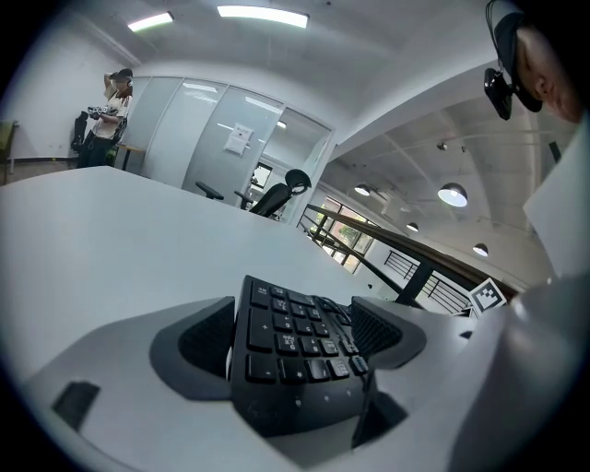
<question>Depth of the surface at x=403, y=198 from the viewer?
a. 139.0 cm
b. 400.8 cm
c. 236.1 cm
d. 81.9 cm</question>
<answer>b</answer>
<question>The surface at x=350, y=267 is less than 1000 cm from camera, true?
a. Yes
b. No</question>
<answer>a</answer>
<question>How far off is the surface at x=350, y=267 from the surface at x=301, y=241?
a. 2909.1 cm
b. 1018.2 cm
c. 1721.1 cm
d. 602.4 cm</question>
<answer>d</answer>
